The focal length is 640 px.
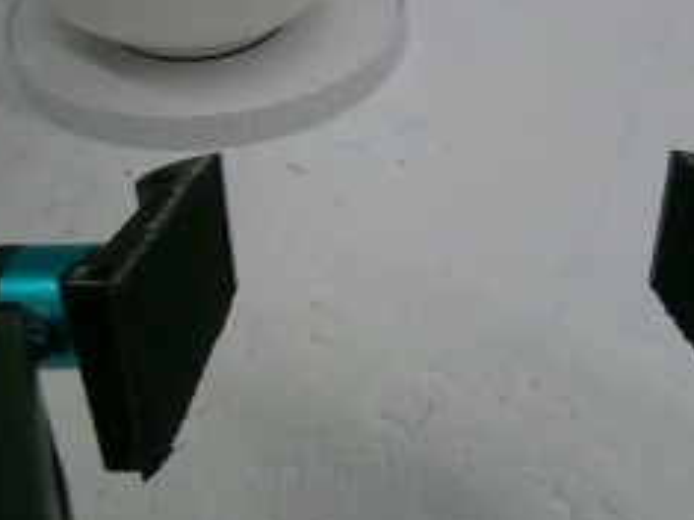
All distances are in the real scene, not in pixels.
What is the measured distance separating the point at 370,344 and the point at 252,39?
0.421 ft

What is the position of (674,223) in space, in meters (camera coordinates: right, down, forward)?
(0.054, -0.006, 0.102)

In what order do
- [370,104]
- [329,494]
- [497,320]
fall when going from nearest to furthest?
[329,494]
[497,320]
[370,104]

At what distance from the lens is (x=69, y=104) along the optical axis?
0.771 ft

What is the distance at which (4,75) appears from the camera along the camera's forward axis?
0.264 meters

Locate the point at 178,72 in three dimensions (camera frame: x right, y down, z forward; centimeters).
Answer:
(-6.2, -7.0, 24.2)

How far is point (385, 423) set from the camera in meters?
0.164

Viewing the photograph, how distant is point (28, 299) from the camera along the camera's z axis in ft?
0.272

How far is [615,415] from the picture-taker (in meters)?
0.163

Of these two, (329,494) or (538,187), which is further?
(538,187)

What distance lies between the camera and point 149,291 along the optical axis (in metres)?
0.085

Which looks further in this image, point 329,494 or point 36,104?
point 36,104

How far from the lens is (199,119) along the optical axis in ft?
0.743

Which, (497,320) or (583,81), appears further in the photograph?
(583,81)

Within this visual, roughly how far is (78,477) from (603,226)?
16.6 cm

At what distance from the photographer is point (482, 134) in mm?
235

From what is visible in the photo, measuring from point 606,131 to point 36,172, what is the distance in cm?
20.5

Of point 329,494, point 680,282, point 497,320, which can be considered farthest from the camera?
point 497,320

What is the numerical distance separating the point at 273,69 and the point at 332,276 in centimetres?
9.4

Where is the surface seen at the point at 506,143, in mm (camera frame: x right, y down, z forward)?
(59, -43, 231)

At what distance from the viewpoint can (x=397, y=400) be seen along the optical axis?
168mm

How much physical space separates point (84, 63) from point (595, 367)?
0.210 meters

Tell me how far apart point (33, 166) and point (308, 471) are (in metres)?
0.147
